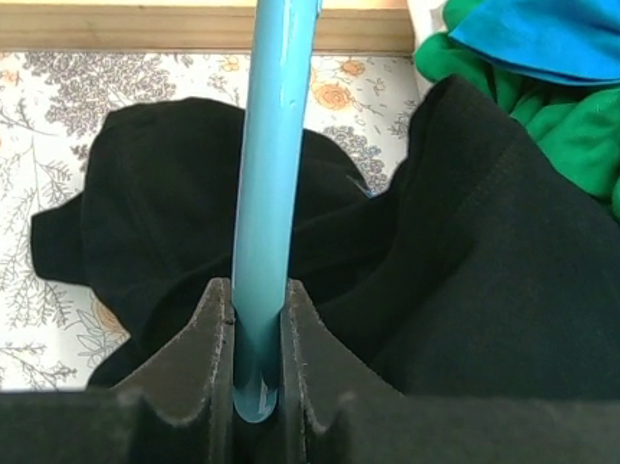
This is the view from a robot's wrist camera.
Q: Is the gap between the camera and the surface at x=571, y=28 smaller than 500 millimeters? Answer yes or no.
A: yes
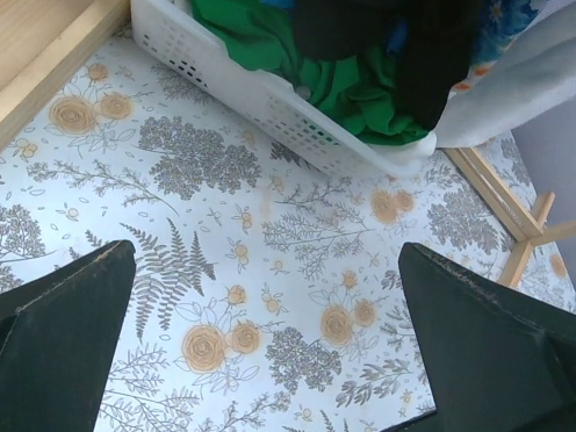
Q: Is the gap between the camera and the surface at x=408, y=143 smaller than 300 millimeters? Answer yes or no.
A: no
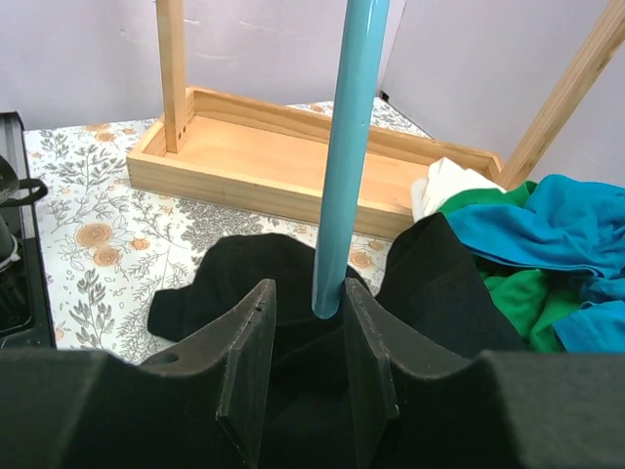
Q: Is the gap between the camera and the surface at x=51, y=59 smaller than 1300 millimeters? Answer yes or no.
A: yes
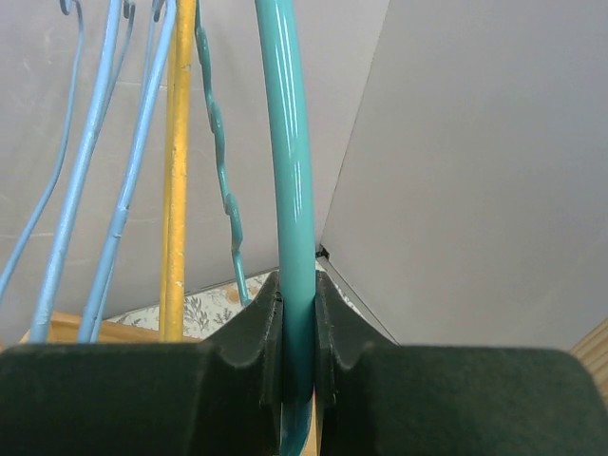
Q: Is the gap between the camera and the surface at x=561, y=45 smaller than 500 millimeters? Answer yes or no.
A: yes
